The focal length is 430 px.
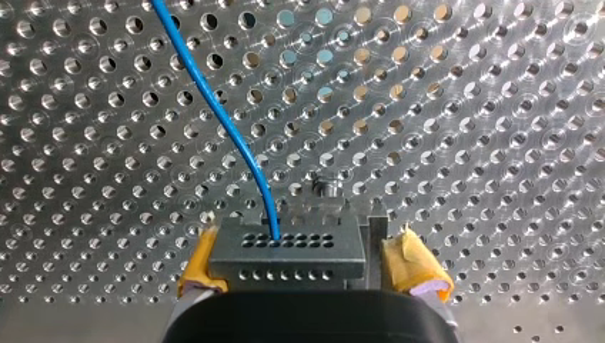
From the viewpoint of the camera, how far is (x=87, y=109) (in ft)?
0.83

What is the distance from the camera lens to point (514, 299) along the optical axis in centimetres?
30.9

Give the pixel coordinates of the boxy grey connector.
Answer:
(286,247)

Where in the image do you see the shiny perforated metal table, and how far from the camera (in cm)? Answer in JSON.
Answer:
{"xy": [463, 107], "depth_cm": 24.3}

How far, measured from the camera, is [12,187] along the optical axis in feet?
0.92

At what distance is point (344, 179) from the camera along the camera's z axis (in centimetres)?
26.8

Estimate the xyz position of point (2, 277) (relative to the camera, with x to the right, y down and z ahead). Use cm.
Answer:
(-22.3, 7.0, 31.7)

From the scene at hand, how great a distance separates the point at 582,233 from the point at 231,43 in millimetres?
249

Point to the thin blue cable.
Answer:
(224, 122)

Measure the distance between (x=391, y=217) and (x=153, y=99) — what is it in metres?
0.16

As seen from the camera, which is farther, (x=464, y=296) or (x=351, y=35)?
(x=464, y=296)

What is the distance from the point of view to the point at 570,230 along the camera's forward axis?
0.28m

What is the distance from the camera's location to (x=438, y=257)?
293 millimetres

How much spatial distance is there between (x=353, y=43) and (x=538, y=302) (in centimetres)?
22.6

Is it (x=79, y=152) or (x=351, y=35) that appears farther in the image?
(x=79, y=152)

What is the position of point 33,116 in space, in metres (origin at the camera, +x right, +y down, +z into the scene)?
(-0.161, -0.040, 0.257)

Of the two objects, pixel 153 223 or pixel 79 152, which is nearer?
pixel 79 152

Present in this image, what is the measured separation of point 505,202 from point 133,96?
23.5 cm

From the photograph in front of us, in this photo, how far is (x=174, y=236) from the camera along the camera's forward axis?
293mm

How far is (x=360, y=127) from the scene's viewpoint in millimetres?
252
